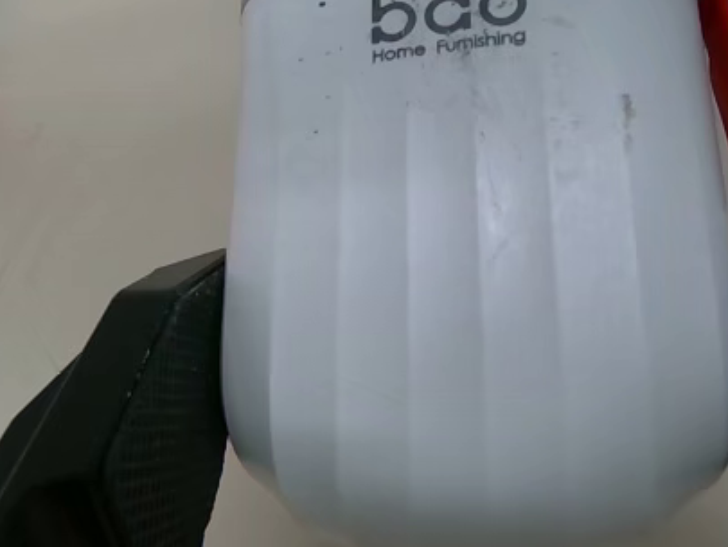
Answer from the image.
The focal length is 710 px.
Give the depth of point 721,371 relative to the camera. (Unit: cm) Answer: around 7.1 cm
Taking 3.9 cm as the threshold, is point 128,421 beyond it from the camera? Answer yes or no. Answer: yes
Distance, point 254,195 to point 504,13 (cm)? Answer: around 3.8 cm
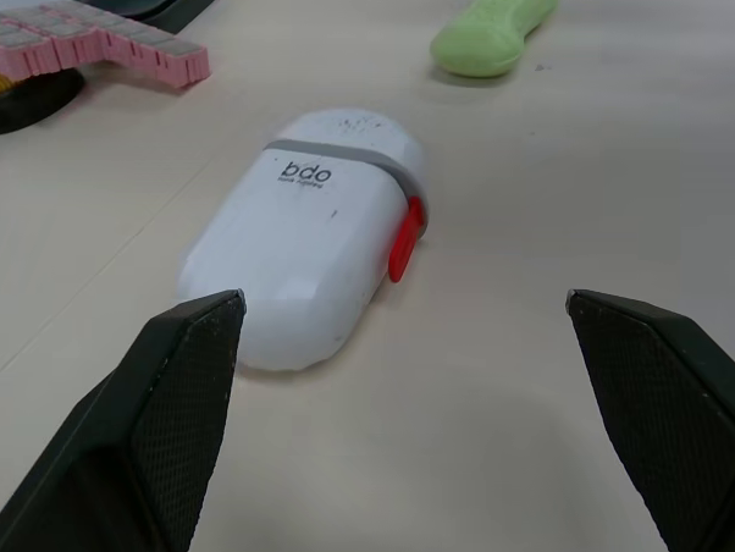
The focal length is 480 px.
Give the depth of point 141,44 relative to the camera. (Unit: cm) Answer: around 30.3 cm
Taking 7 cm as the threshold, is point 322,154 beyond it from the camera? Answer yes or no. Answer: yes
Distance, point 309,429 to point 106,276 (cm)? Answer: around 12.5 cm
